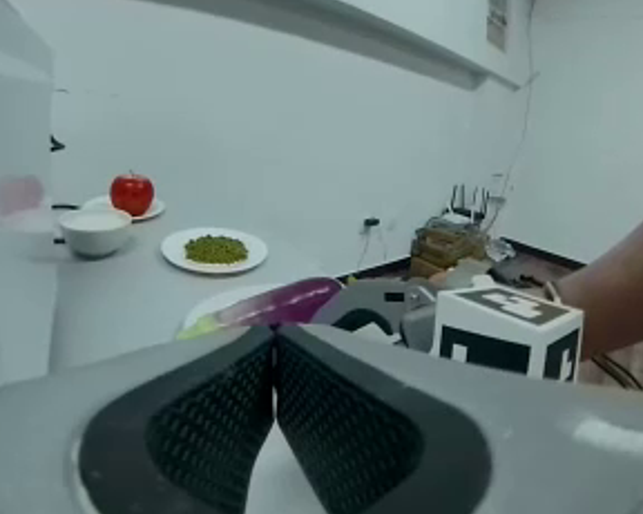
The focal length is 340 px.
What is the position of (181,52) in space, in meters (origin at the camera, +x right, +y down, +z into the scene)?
(-0.490, -0.701, 0.967)

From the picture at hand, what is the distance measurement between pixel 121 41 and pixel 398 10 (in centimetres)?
127.5

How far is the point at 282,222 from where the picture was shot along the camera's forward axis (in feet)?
5.17

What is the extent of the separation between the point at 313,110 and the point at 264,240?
107.7 cm

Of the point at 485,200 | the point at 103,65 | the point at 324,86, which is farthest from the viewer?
the point at 485,200

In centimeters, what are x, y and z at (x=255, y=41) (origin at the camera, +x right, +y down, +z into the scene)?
(-25.0, -83.7, 112.0)

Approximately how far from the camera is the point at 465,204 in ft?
8.68

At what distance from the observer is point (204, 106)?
3.638ft

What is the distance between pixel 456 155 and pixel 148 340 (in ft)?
8.29

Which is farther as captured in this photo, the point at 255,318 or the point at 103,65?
the point at 103,65

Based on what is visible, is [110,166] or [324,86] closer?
[110,166]

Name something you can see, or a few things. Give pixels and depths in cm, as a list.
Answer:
- eggplant [286,302]: 32.4 cm

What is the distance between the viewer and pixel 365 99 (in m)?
1.61

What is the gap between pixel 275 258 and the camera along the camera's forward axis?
0.51 metres

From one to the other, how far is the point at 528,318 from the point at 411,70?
199.8cm

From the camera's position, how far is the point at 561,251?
9.017ft

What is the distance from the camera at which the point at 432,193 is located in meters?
2.33

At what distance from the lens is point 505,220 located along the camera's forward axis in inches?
119.88
